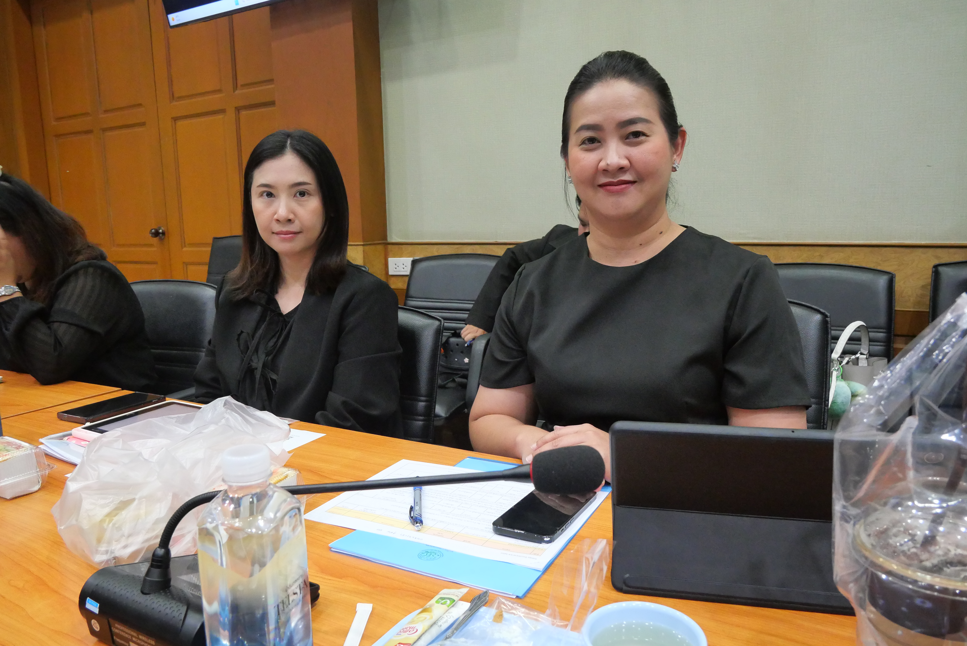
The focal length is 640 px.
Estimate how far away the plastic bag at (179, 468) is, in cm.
77.5
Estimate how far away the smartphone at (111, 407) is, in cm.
123.8
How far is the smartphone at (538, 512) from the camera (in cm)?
74.9
